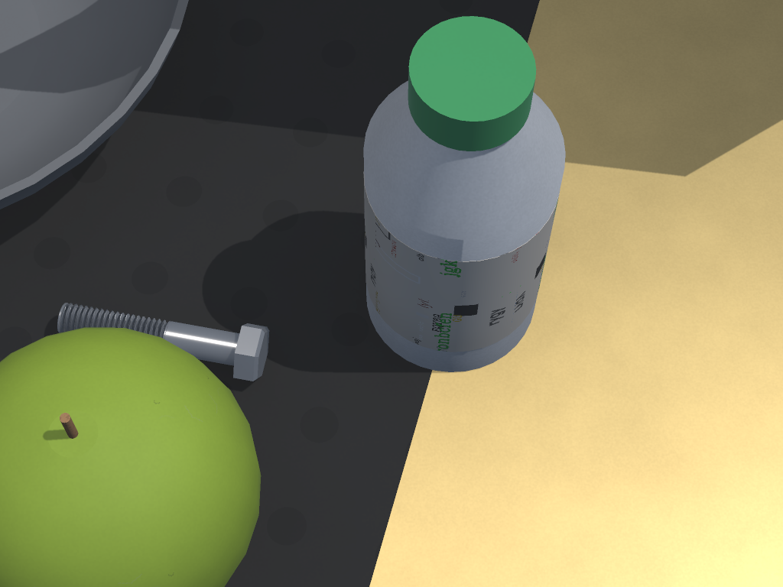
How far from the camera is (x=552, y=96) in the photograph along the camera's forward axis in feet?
1.612

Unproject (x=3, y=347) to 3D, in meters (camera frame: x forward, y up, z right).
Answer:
(0.449, -0.016, -0.117)

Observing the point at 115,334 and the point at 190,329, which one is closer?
the point at 115,334

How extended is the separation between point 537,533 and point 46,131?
0.200 m

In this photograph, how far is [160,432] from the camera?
359mm

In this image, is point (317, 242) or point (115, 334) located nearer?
point (115, 334)

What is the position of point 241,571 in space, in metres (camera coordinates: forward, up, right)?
(0.419, -0.078, -0.042)

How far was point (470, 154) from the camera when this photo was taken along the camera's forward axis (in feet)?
1.175

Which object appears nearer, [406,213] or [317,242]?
[406,213]

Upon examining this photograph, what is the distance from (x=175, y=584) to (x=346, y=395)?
3.90 inches

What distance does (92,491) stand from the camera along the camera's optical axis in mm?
350

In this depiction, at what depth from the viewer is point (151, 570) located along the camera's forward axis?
1.168 feet

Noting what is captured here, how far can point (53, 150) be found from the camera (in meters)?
0.462

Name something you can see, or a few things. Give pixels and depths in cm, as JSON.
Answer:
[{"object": "bolt", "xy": [184, 335], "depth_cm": 43.8}]

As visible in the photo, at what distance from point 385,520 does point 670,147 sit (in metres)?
0.156

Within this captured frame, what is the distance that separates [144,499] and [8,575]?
37mm

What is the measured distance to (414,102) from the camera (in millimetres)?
353

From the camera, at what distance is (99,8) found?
19.45 inches
